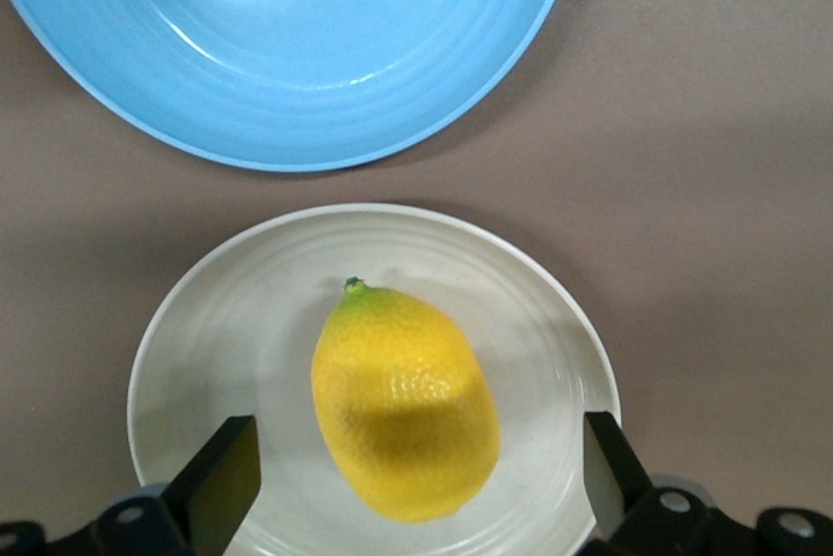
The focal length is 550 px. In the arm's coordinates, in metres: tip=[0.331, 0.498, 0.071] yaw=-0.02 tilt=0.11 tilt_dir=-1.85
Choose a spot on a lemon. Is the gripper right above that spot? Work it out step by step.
Lemon: pixel (403, 402)
Where the gripper would land: (425, 402)
Error right in the picture ≈ -0.007 m
Error up in the picture ≈ 0.000 m
Picture right, in the arm's axes = (cos(yaw), sin(yaw)) = (cos(-0.02), sin(-0.02)) = (1.000, -0.020)
Picture up, in the arm's axes = (-sin(yaw), cos(yaw)) = (0.020, 1.000)
Move = error right × picture right + error up × picture up = -0.007 × (1.000, -0.020) + 0.000 × (0.020, 1.000) = (-0.007, 0.000) m
Goal = tip + move = (0.331, 0.498) + (-0.007, 0.000) = (0.324, 0.498) m
Length of the move = √((-0.007)² + 0.000²) = 0.007 m
Lined up (within 0.02 m)? 0.007 < 0.02, so yes
